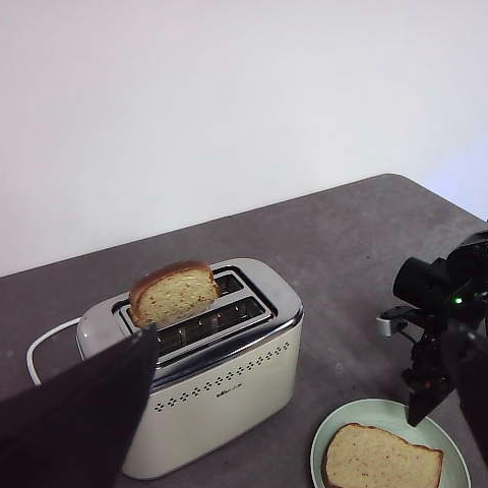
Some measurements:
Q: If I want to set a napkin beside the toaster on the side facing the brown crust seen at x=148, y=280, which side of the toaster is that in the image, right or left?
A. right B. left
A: B. left
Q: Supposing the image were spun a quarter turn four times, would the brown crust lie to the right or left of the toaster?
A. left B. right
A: A. left
